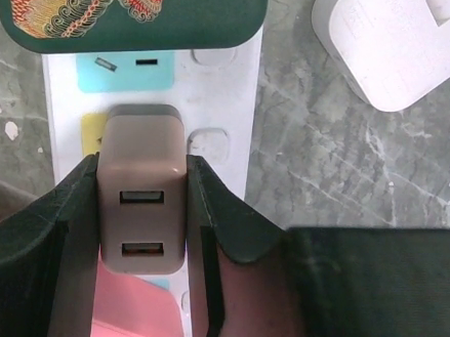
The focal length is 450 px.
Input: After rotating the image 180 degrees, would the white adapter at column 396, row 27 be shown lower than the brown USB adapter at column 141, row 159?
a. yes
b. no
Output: a
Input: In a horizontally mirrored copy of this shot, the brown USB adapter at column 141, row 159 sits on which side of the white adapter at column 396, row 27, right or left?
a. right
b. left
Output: a
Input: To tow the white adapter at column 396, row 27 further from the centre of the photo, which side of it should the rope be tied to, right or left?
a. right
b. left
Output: a
